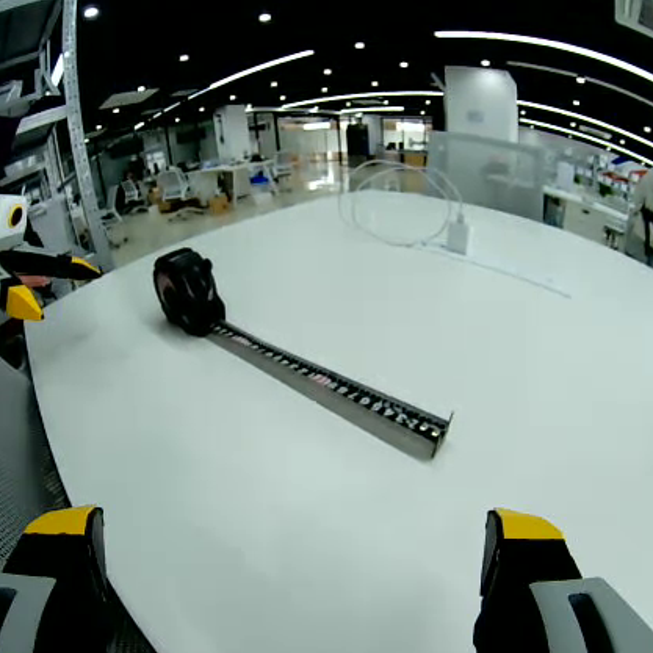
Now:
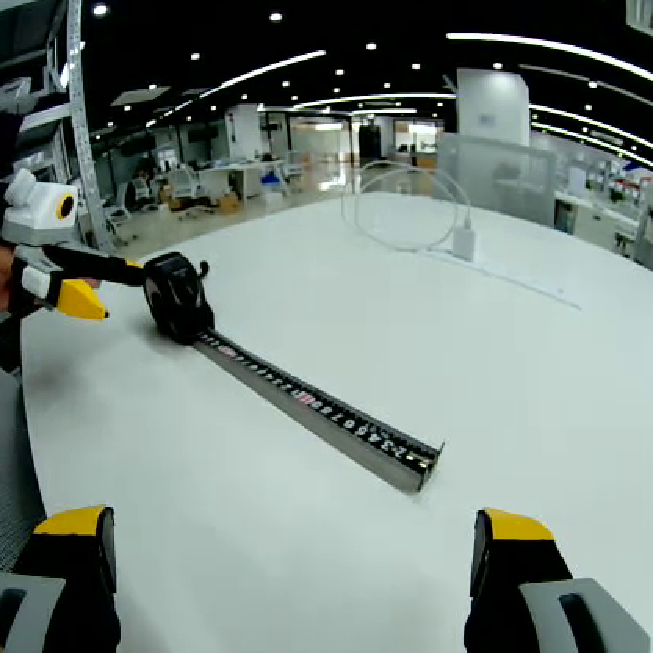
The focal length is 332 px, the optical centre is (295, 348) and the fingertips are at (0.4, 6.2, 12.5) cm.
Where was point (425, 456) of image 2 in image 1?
[436, 426]
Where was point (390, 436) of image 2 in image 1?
[403, 410]
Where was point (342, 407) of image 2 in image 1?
[357, 387]
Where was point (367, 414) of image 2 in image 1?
[380, 391]
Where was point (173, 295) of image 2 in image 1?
[186, 288]
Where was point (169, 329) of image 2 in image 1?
[183, 322]
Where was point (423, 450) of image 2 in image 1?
[434, 420]
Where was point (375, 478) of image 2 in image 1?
[389, 448]
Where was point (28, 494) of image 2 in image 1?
[50, 486]
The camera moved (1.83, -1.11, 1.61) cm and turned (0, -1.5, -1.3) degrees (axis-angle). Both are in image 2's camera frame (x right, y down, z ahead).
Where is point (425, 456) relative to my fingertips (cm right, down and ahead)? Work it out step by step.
Match in image 1: (436, 426)
Lens distortion: too large to triangulate
Depth ≈ 17.6 cm
Right of the camera ≈ 7.5 cm
Down from the camera ≈ 6.3 cm
From the fingertips = (right, down, depth) - fingertips = (7.5, 6.3, 17.6) - (0.4, 6.2, 12.5) = (7.1, 0.1, 5.1) cm
Between the fingers? no
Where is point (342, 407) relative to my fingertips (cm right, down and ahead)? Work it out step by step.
Match in image 1: (357, 387)
Lens distortion: small
With the camera's turn undone = (357, 387) rotated by (0, 1.5, 1.3) degrees = (365, 389)
Disparity in x = 365 - 342 = 23 px
Pixels from centre = 365 - 295 = 70 px
Depth = (focal length × move right - pixels from centre × move ahead) / disparity = (332 × 1.83 - 70 × 1.61) / 23 = (607.56 - 112.7) / 23 = 494.86 / 23 = 21.5 cm
Right of the camera = (x - centre x) × depth / focal length = (342 - 295) × 21.5 / 332 = 3.0 cm
Down from the camera = (y - centre y) × depth / focal length = (407 - 348) × 21.5 / 332 = 3.8 cm
From the fingertips = (right, down, depth) - fingertips = (3.0, 3.8, 21.5) - (0.4, 6.2, 12.5) = (2.6, -2.4, 9.0) cm
Between the fingers? no
